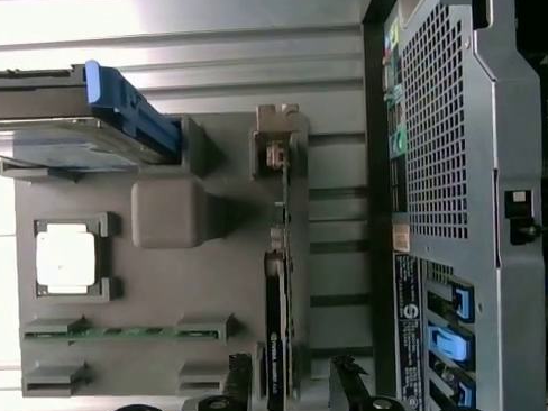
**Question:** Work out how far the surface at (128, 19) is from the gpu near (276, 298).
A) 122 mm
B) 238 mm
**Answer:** B

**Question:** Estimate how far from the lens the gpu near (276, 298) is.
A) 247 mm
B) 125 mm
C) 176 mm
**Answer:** A

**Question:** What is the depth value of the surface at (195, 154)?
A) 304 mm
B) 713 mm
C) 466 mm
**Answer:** A

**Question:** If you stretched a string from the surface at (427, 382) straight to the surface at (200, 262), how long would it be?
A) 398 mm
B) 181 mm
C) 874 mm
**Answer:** B

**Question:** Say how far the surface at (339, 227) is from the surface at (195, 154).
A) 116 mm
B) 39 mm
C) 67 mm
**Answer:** A

